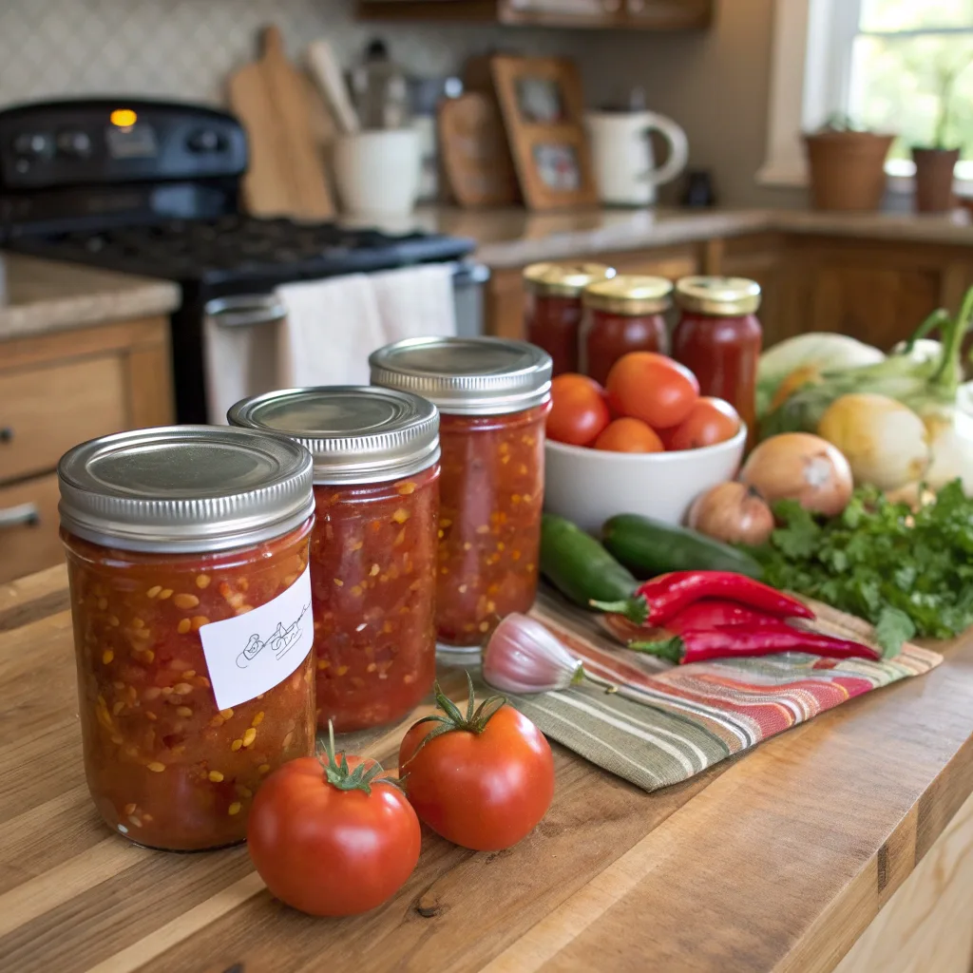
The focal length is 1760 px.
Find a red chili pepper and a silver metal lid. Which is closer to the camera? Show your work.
Red chili pepper: pixel (752, 644), depth ≈ 82.3 cm
Silver metal lid: pixel (184, 489), depth ≈ 63.7 cm
Compare the depths: 63.7 < 82.3
Closer to the camera: silver metal lid
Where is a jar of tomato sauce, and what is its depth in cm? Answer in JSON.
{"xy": [189, 624], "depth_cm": 63.5}
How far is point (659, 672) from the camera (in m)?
0.81
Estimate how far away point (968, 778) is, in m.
0.76
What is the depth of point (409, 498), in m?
0.72
